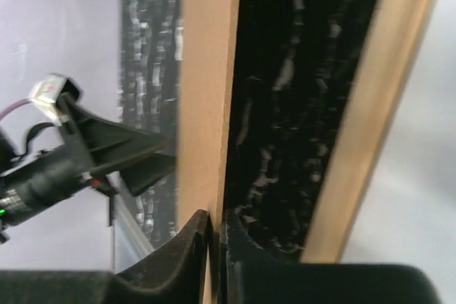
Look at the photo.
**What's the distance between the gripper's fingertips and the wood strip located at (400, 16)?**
around 0.141 metres

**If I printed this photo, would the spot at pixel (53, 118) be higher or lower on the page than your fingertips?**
higher

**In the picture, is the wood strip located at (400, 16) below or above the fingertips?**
above

